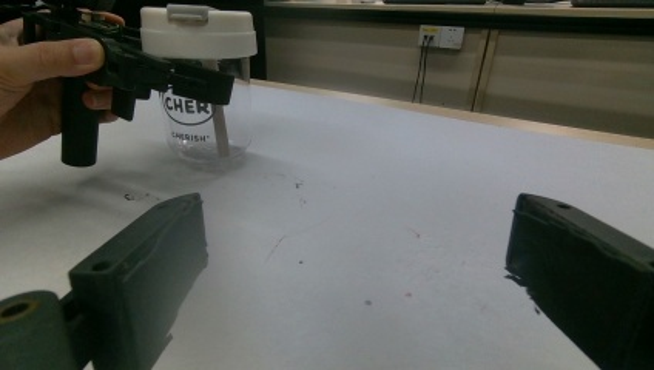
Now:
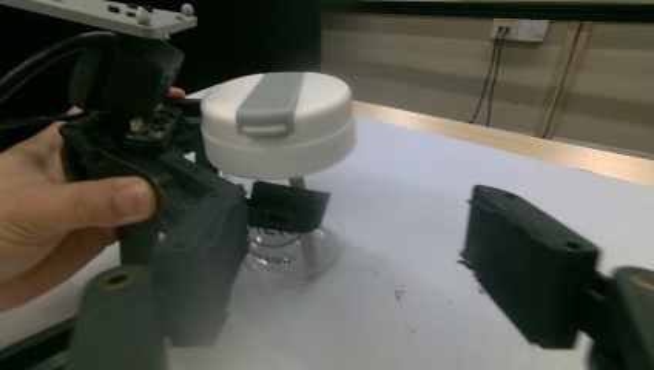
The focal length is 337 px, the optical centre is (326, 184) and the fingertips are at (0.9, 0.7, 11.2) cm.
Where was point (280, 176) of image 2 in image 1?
[197, 57]
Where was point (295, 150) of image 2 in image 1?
[209, 36]
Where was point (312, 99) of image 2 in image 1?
[222, 11]
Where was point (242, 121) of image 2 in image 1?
[171, 10]
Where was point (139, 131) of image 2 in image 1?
[89, 22]
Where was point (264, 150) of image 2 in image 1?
[187, 33]
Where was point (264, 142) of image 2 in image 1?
[187, 28]
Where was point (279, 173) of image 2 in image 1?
[197, 53]
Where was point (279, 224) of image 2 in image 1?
[196, 89]
